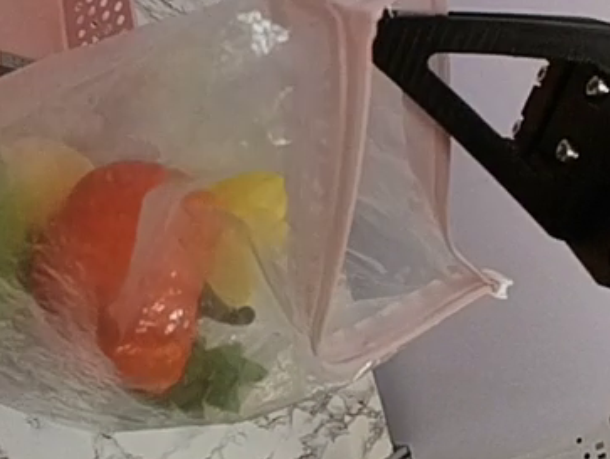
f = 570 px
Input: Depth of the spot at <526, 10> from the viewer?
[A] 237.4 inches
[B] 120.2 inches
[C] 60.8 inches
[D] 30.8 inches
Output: D
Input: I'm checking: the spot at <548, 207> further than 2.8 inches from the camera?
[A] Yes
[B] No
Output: A
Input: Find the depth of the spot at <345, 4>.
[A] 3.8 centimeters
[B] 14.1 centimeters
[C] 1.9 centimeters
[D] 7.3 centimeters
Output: B
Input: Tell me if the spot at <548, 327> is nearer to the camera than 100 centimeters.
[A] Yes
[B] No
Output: A
